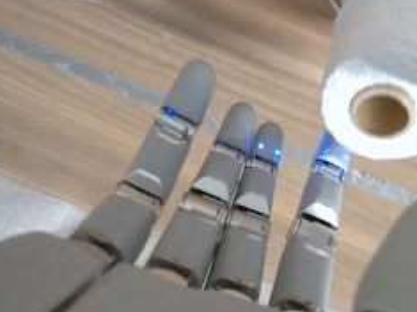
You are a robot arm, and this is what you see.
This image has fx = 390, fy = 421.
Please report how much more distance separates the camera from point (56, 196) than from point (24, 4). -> With point (24, 4) set to zero depth, point (56, 196) sits at 21.5 cm.
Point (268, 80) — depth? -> Looking through the camera, point (268, 80) is about 28.0 cm away.
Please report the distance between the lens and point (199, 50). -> The estimated depth of point (199, 50) from the camera is 28.7 cm.
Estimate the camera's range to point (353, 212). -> Measured from the camera, point (353, 212) is 33.9 cm away.
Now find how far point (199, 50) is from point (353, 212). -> Point (353, 212) and point (199, 50) sit about 18.6 cm from each other.
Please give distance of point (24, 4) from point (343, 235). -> In the real scene, point (24, 4) and point (343, 235) are separated by 32.1 cm, point to point.
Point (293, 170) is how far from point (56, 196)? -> Taking depth into account, point (56, 196) and point (293, 170) are 33.7 cm apart.
